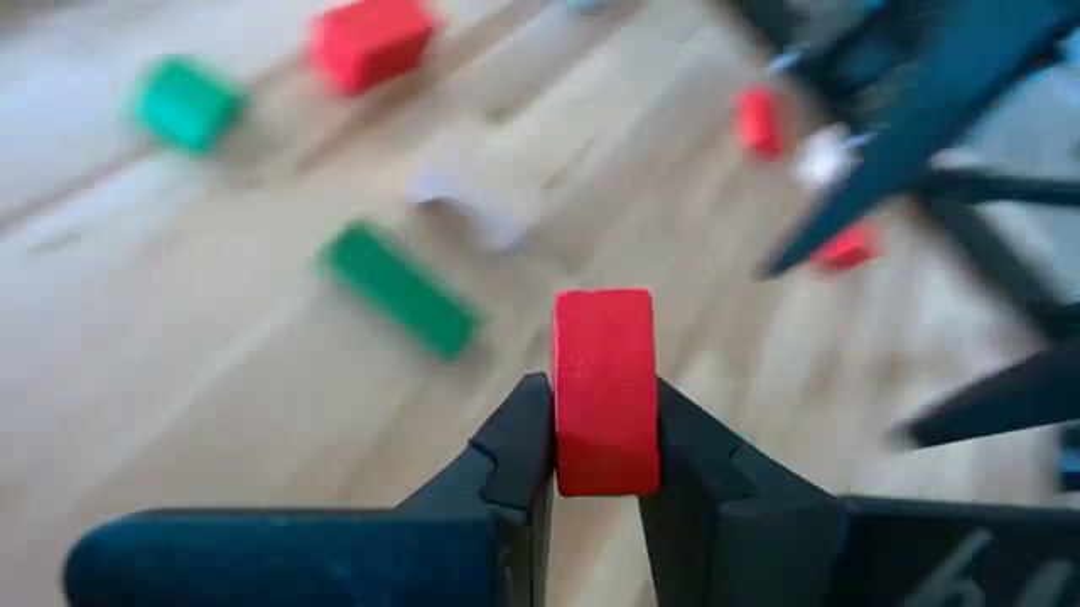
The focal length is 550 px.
In reality, the red block is 1.6cm wide.
The longest measurement of the red block is around 3.1cm.
